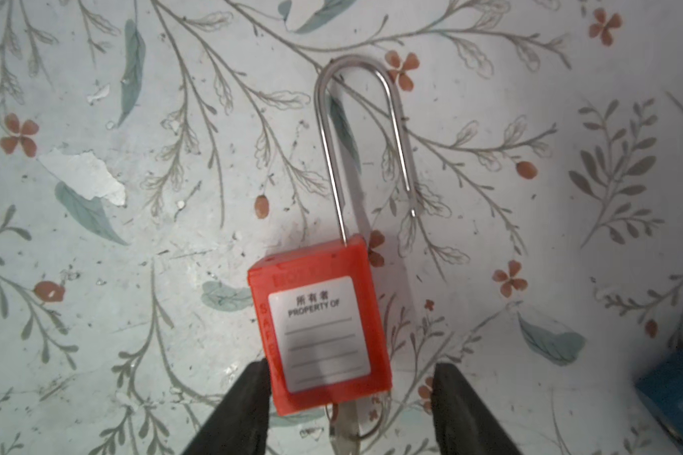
<question>Do the gripper's fingertips sit within 9.7 centimeters of the key at (346, 445), measured in a straight line?
A: No B: Yes</question>
<answer>B: Yes</answer>
<question>Please state how far the orange padlock at (322, 331) has to travel left/right, up/down and forward/back, in directions relative to the camera, to get to the key at (346, 445).
A: 0.7 centimeters to the right, 5.0 centimeters up and 2.2 centimeters forward B: 0.7 centimeters to the right, 5.0 centimeters down and 2.2 centimeters forward</question>
<answer>B: 0.7 centimeters to the right, 5.0 centimeters down and 2.2 centimeters forward</answer>
